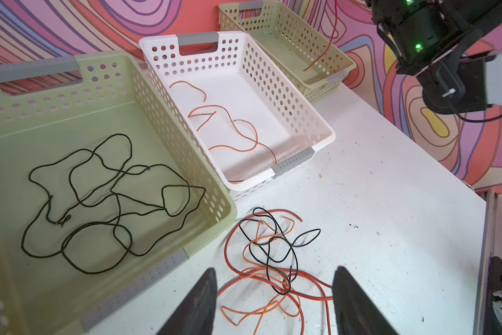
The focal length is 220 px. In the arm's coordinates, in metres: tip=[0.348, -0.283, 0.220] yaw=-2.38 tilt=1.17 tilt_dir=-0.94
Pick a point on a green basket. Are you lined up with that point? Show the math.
Green basket: at (32, 302)
Going straight down, the gripper lands at: (219, 322)
Error right in the picture ≈ -0.182 m
Error up in the picture ≈ 0.012 m
Picture right, in the arm's axes = (cos(yaw), sin(yaw)) = (cos(-2.38), sin(-2.38)) = (-0.724, -0.690)
Picture up, in the arm's axes = (-sin(yaw), cos(yaw)) = (0.690, -0.724)
Move = error right * picture right + error up * picture up = -0.182 * (-0.724, -0.690) + 0.012 * (0.690, -0.724) = (0.140, 0.117) m
Goal = tip + move = (0.348, -0.283) + (0.140, 0.117) = (0.488, -0.166) m
Length of the move = sqrt(0.140^2 + 0.117^2) = 0.182 m
Lined up (within 0.02 m)? 0.182 >= 0.02, so no
